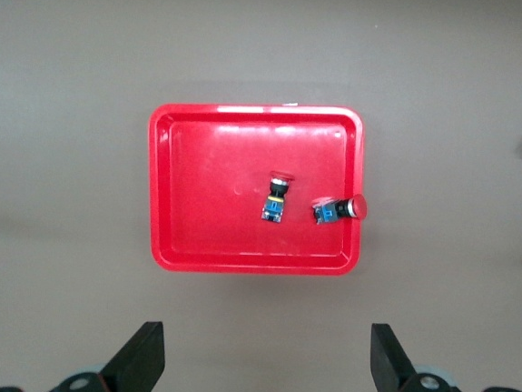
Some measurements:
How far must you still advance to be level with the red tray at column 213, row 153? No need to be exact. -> 17 in
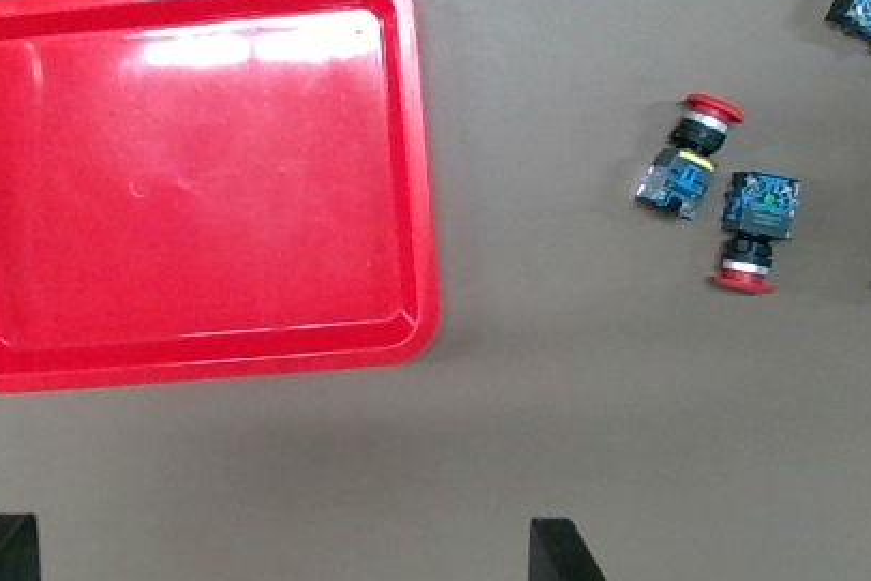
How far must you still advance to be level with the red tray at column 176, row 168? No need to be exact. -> 16 in
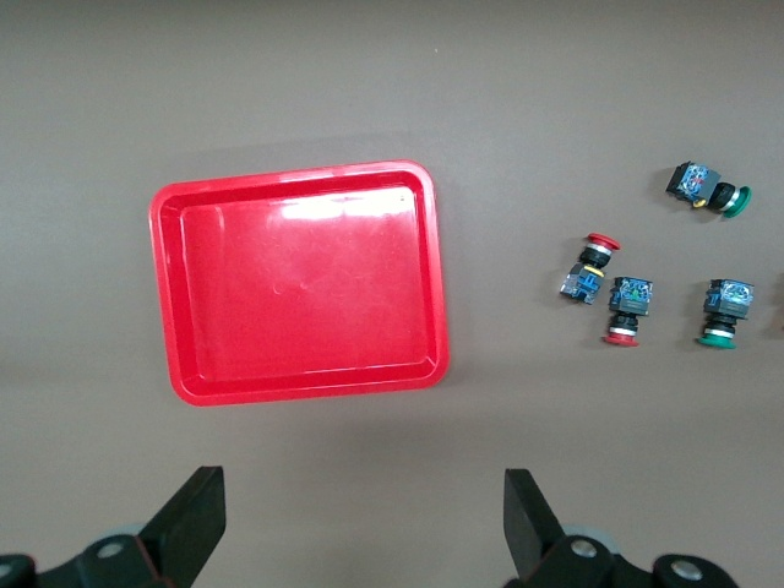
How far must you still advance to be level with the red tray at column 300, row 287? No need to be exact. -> 17 in
